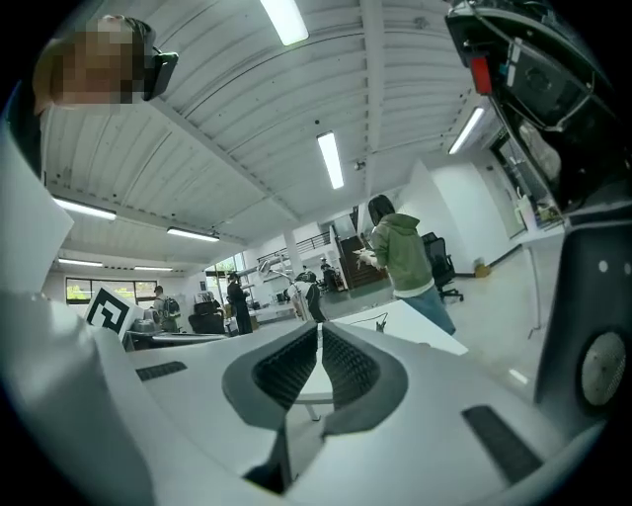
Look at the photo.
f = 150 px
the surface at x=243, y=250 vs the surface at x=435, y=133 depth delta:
2.4 m
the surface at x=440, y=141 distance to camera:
2.1 m
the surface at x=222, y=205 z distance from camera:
2.4 m
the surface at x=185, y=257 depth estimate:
3.6 m
